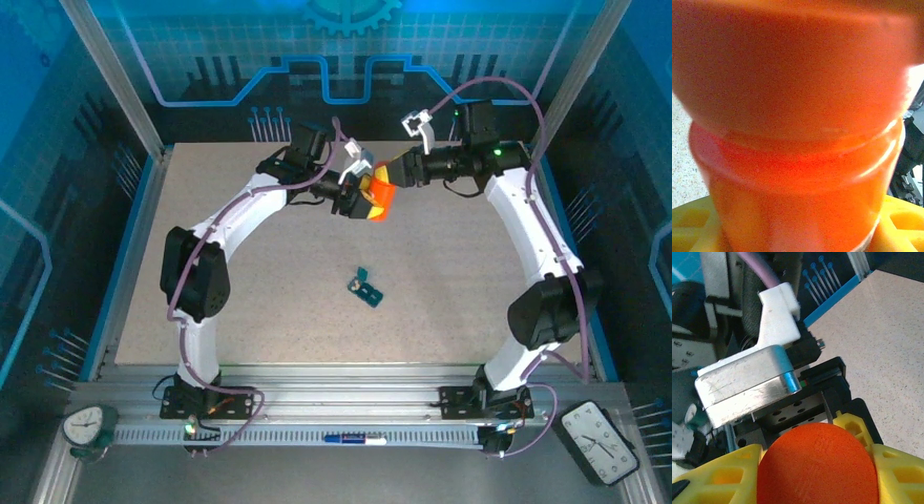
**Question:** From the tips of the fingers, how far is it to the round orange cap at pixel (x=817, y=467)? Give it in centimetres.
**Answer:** About 2.1 centimeters straight-line.

